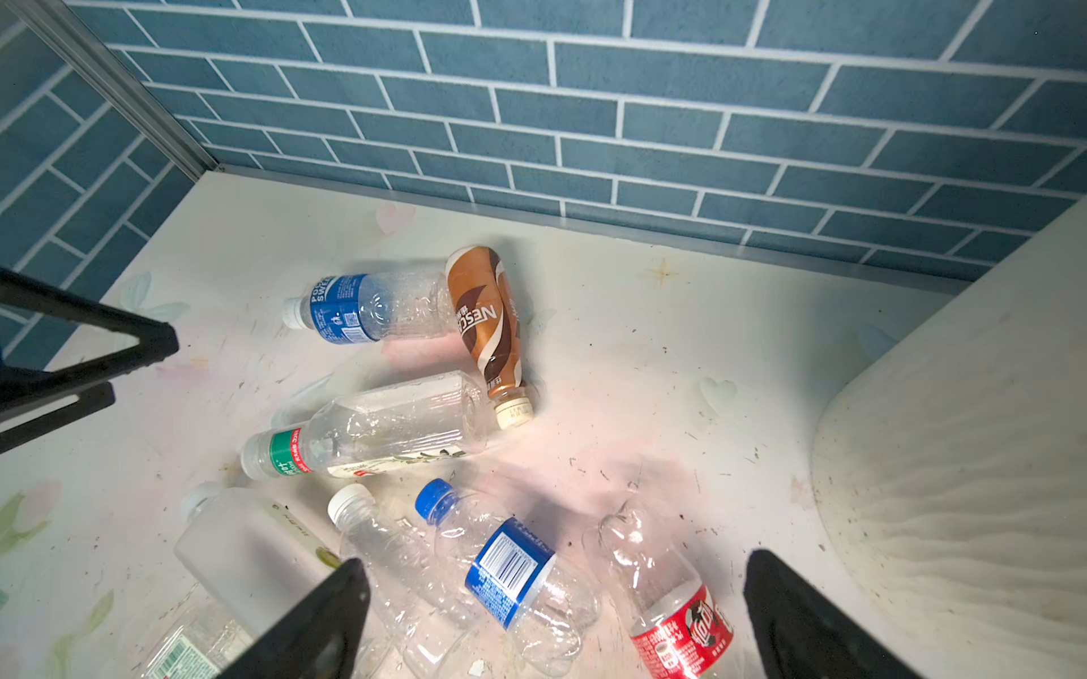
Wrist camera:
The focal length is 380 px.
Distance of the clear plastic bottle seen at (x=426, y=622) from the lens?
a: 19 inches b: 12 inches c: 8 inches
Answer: b: 12 inches
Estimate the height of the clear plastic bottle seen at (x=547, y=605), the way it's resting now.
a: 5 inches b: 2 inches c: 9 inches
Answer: b: 2 inches
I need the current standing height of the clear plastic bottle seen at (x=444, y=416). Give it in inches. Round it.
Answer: 3 inches
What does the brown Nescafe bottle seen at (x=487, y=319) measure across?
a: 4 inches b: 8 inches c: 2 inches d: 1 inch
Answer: c: 2 inches
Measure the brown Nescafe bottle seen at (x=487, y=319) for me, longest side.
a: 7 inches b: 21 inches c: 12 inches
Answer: a: 7 inches
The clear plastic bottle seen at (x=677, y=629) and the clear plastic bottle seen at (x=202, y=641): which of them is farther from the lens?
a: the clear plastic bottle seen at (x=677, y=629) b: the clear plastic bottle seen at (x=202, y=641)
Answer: b: the clear plastic bottle seen at (x=202, y=641)
